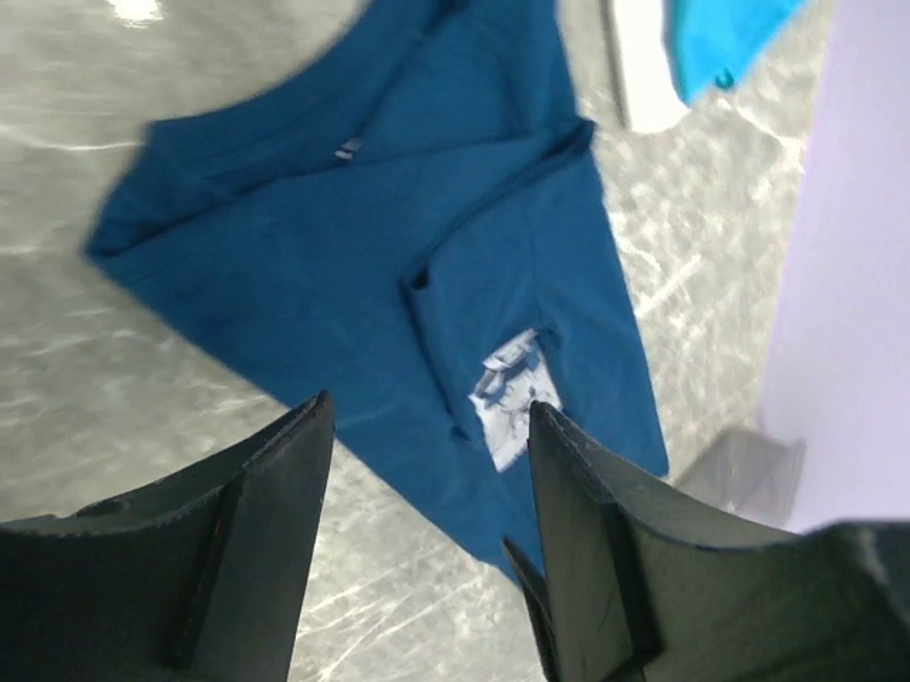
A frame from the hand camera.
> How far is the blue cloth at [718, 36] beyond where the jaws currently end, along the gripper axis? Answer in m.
0.29 meters
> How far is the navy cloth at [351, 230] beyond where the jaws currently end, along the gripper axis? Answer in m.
0.13 meters
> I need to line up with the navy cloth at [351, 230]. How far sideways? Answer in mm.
45 millimeters left
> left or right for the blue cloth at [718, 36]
Right
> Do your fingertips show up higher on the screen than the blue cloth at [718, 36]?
No
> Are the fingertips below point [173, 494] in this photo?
No
